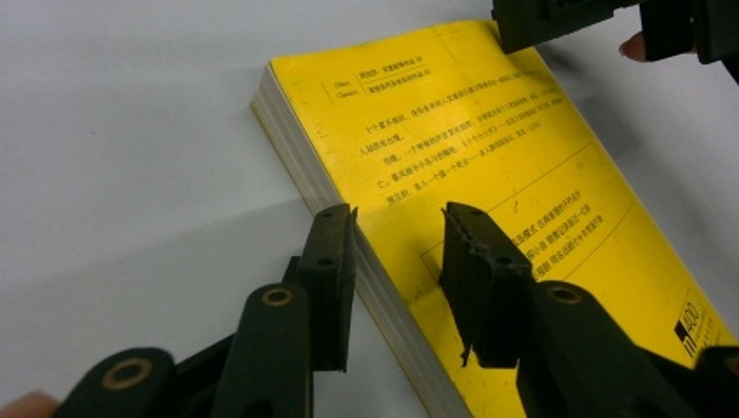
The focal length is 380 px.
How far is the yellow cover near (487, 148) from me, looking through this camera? In this image, the depth of the yellow cover near (487, 148) is roughly 128 mm.
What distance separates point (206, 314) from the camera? Point (206, 314) lies at roughly 94 mm from the camera.
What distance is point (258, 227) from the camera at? The range from the camera to point (258, 227) is 109 mm.
